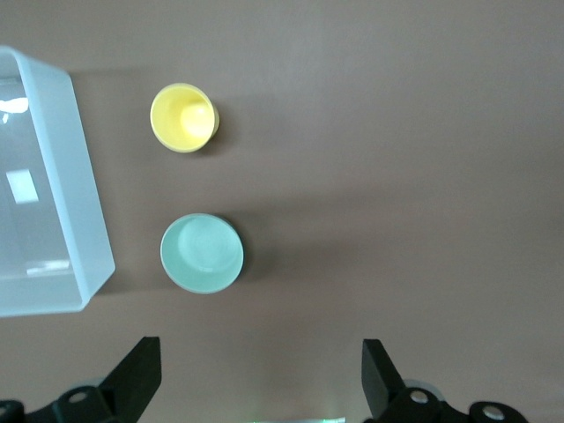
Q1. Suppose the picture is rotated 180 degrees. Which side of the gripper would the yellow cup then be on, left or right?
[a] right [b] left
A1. [a] right

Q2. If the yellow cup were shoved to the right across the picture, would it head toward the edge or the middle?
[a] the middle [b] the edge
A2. [a] the middle

